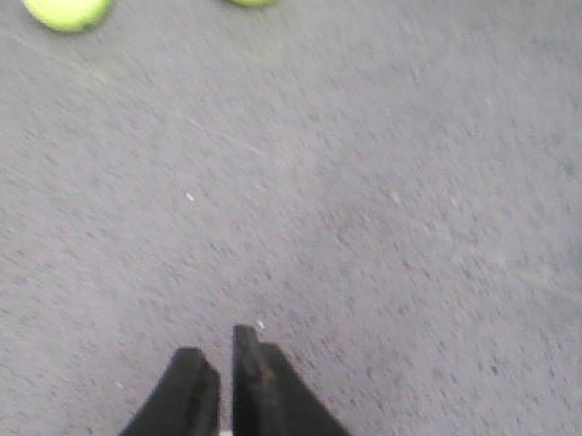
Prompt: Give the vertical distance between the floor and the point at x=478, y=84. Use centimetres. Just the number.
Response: 0.0

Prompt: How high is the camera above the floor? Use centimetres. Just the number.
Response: 38.5

